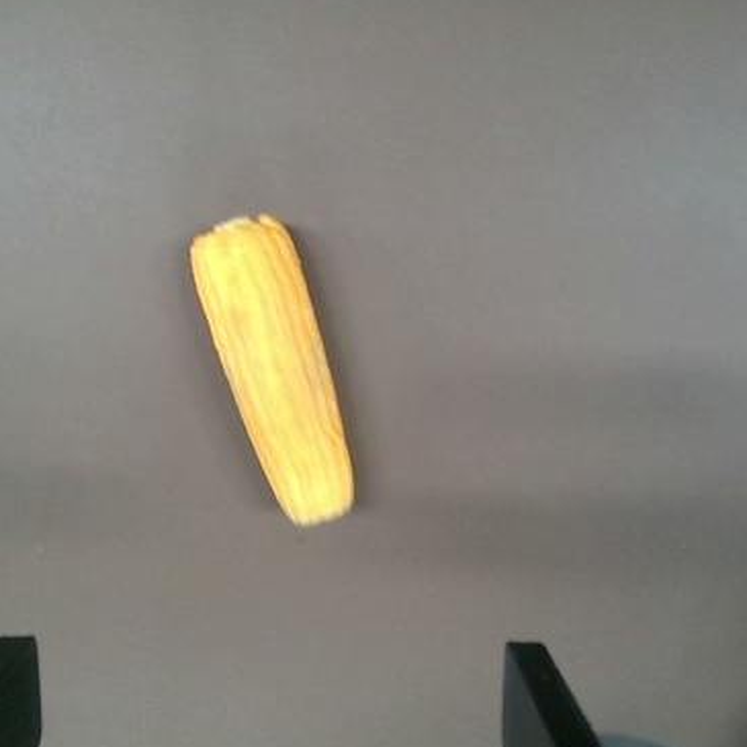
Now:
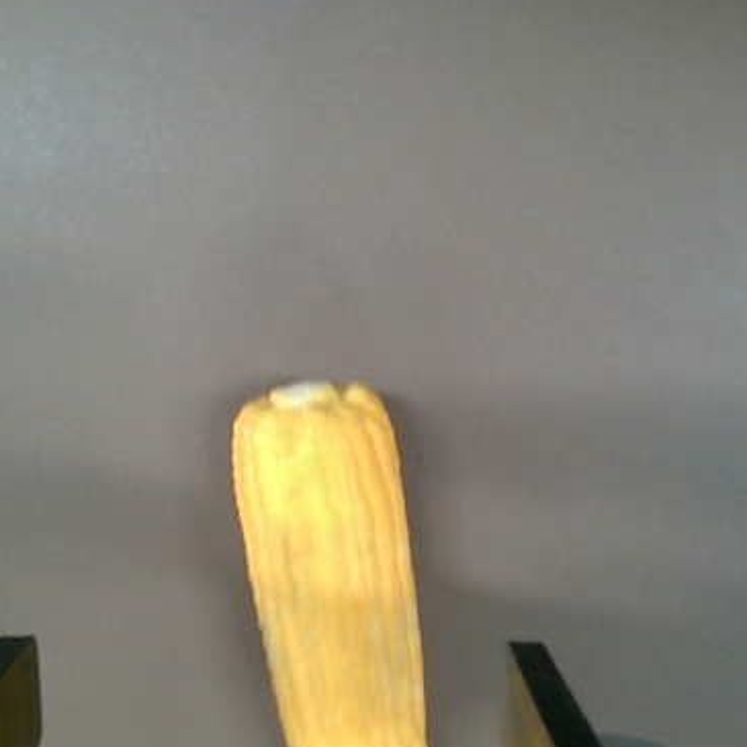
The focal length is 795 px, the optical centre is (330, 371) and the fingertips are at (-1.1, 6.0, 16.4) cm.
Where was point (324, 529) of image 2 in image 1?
[254, 298]
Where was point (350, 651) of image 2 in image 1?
[283, 376]
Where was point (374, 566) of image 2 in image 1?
[290, 321]
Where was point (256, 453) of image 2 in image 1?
[206, 260]
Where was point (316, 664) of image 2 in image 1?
[262, 386]
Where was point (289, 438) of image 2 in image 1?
[224, 246]
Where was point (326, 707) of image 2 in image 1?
[273, 414]
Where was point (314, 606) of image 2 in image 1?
[255, 349]
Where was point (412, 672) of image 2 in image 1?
[326, 390]
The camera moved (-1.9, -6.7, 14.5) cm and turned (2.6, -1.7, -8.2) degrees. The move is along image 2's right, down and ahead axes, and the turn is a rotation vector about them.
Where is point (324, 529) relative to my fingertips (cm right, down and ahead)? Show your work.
In image 1: (254, 298)
Lens distortion: small
Without the rotation = (254, 298) rotated by (-2.6, 1.7, 8.2) degrees = (286, 326)
Shift in y = 326 - 529 = -203 px
Pixels from centre = 326 - 371 = -45 px
Depth = (focal length · move down - pixels from centre · move ahead) / shift = (795 · (-6.7) - (-45) · 14.5) / (-203) = (-5326.5 - (-652.5)) / (-203) = -4674 / (-203) = 23.0 cm
Right of the camera = (x - centre x) · depth / focal length = (324 - 330) · 23.0 / 795 = -0.2 cm
Down from the camera = (y - centre y) · depth / focal length = (529 - 371) · 23.0 / 795 = 4.6 cm
Offset = (right, down, depth) - fingertips = (-0.2, 4.6, 23.0) - (-1.1, 6.0, 16.4) = (0.9, -1.4, 6.6) cm
Is that point where the fingertips would close? no
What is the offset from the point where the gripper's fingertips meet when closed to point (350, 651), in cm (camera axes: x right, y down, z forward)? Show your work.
In image 1: (283, 376)
Lens distortion: small
Without the rotation = (283, 376) rotated by (-2.6, 1.7, 8.2) degrees = (304, 407)
Shift in y = 407 - 651 = -244 px
Pixels from centre = 407 - 371 = 36 px
Depth = (focal length · move down - pixels from centre · move ahead) / shift = (795 · (-6.7) - 36 · 14.5) / (-244) = (-5326.5 - 522) / (-244) = -5848.5 / (-244) = 24.0 cm
Right of the camera = (x - centre x) · depth / focal length = (350 - 330) · 24.0 / 795 = 0.6 cm
Down from the camera = (y - centre y) · depth / focal length = (651 - 371) · 24.0 / 795 = 8.5 cm
Offset = (right, down, depth) - fingertips = (0.6, 8.5, 24.0) - (-1.1, 6.0, 16.4) = (1.7, 2.5, 7.6) cm
Is that point where the fingertips would close? no
